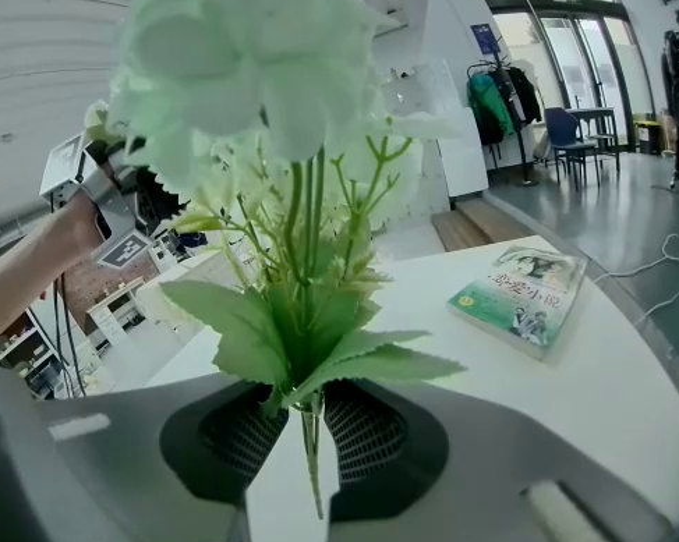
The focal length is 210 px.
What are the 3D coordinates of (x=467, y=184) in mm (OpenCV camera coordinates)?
(1655, -1070, 2406)

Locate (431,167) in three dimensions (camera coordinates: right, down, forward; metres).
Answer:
(1.193, -1.286, 2.445)

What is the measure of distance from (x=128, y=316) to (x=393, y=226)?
5067 millimetres

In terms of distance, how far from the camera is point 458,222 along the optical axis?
224.7 cm

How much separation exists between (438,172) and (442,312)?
2753mm

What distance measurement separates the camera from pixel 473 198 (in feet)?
8.224

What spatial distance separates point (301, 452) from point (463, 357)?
0.199 meters

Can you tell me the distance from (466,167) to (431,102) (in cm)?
91.9

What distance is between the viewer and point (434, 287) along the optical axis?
1.171 ft

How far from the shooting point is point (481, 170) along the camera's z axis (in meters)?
2.259

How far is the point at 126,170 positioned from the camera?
136 mm

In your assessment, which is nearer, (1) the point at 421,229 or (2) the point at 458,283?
(2) the point at 458,283

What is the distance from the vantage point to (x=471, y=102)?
6.938ft

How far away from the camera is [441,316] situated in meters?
0.290

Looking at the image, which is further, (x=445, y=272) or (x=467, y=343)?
(x=445, y=272)

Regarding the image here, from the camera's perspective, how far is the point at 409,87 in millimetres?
2049
